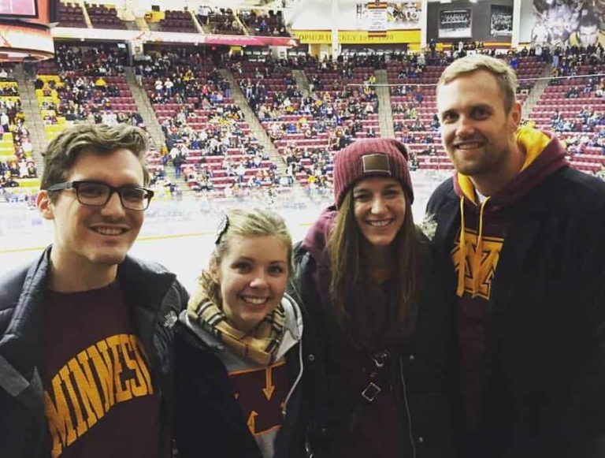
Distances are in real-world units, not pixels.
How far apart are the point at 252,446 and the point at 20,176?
470 inches

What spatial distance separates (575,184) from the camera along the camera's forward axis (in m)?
1.86

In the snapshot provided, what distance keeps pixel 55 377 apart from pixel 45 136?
15.3 m

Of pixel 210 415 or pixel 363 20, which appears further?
pixel 363 20

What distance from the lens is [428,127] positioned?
19.0 metres

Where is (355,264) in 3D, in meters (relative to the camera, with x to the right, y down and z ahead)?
(0.17, 0.11, 1.79)

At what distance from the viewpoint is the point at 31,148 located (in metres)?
13.9

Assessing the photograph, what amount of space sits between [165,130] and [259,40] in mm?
8195

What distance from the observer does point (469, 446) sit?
2.09m

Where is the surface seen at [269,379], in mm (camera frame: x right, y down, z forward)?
(-96, 442, 1673)

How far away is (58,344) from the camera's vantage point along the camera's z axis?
1.43m

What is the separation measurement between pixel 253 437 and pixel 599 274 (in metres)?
1.17

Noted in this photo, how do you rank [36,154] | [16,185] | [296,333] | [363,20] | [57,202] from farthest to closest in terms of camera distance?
[363,20] → [36,154] → [16,185] → [296,333] → [57,202]

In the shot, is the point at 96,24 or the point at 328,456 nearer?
the point at 328,456

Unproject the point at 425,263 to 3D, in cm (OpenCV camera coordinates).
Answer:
(42, 12, 192)

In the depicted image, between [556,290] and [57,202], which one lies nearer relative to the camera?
[57,202]

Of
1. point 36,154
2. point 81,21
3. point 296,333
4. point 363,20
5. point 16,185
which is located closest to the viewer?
point 296,333

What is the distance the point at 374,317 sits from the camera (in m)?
1.81

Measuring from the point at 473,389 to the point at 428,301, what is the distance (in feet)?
1.36

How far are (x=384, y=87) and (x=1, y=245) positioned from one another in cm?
1792

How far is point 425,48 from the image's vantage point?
25359mm

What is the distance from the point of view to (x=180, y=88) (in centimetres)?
1936

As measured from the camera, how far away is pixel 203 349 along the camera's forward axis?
5.31 ft
